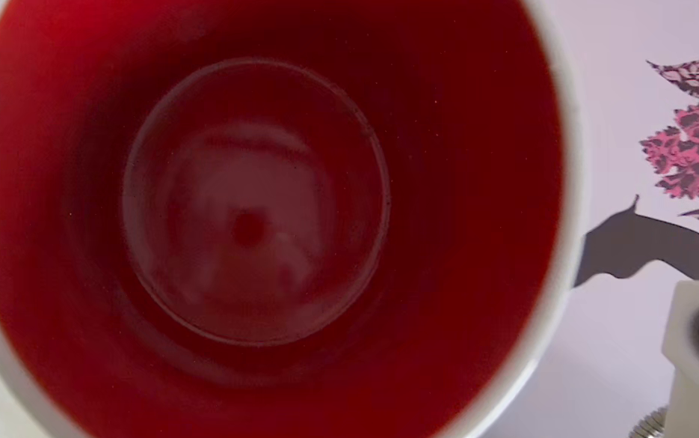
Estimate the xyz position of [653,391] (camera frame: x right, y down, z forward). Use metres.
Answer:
(0.309, 0.168, 0.605)

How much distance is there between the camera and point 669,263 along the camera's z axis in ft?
1.90

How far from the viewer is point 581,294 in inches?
24.17

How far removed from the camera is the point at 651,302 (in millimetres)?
591

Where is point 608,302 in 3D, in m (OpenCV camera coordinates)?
(0.270, 0.082, 0.606)

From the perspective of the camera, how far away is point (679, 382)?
0.20 m

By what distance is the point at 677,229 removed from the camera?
57.1 centimetres

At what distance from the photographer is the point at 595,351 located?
619 millimetres

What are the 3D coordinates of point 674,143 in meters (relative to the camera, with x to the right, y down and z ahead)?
(0.312, -0.072, 0.560)

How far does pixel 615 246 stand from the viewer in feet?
1.95

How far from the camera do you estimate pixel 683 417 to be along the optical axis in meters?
0.20

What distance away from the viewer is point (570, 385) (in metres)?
0.64
